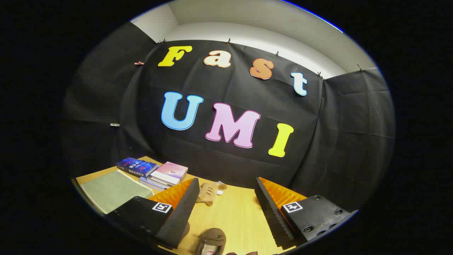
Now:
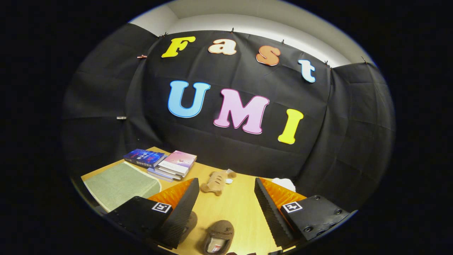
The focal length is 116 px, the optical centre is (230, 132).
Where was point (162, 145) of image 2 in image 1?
[154, 156]
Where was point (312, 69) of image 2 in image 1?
[304, 82]
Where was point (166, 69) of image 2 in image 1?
[162, 78]
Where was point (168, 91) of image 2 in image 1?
[162, 102]
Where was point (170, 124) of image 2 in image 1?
[162, 135]
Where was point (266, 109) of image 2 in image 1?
[257, 124]
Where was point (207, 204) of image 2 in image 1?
[198, 213]
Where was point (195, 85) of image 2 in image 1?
[189, 97]
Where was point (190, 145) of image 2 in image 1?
[181, 157]
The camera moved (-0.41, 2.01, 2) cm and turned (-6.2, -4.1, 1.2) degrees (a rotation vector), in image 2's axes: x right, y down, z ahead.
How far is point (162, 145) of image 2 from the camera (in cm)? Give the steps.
Same point in image 1: (154, 156)
Lens distortion: too large to triangulate
Depth by eye ≈ 97.9 cm
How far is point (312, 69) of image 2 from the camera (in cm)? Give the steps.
Same point in image 1: (304, 82)
Lens distortion: too large to triangulate
Depth by eye ≈ 72.5 cm
